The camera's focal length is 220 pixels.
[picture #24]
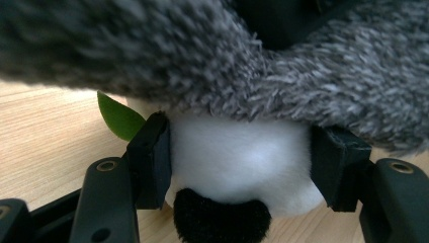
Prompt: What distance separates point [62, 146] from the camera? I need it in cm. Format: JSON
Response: {"value_cm": 14}

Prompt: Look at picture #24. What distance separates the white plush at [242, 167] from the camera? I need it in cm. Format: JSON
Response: {"value_cm": 7}

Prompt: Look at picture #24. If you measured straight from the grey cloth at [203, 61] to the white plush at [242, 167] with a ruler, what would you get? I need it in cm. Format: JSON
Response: {"value_cm": 4}

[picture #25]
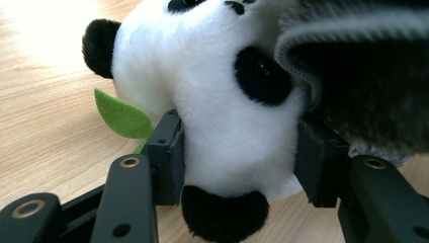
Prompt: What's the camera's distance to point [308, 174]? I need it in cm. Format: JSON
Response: {"value_cm": 7}

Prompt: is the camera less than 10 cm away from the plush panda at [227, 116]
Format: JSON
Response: {"value": true}

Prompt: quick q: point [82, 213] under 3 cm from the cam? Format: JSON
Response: {"value": false}

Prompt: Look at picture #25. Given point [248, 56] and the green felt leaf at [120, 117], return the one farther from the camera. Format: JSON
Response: {"value": "green felt leaf at [120, 117]"}

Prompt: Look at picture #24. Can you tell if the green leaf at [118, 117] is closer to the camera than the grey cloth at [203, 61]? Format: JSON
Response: {"value": false}

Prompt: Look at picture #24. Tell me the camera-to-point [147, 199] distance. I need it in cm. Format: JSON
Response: {"value_cm": 7}

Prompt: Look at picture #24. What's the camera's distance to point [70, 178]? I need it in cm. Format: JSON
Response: {"value_cm": 13}

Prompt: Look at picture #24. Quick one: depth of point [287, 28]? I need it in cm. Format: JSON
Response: {"value_cm": 6}

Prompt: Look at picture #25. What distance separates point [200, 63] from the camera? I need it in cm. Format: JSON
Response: {"value_cm": 8}

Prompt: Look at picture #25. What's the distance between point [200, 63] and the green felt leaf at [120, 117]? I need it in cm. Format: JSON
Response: {"value_cm": 5}

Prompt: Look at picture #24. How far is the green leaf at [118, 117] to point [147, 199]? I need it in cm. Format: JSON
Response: {"value_cm": 6}

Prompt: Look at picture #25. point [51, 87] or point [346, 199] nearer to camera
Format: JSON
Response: {"value": "point [346, 199]"}

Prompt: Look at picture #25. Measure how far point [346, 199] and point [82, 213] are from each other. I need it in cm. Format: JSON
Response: {"value_cm": 8}

